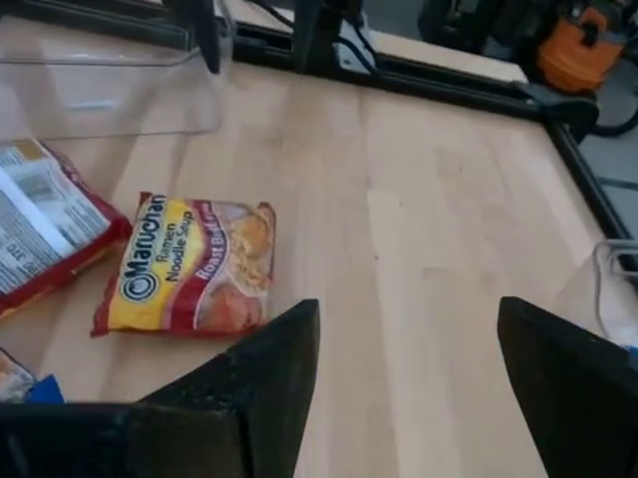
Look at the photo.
- end effector lateral offset to the packet at column 188, row 287: left 13 cm
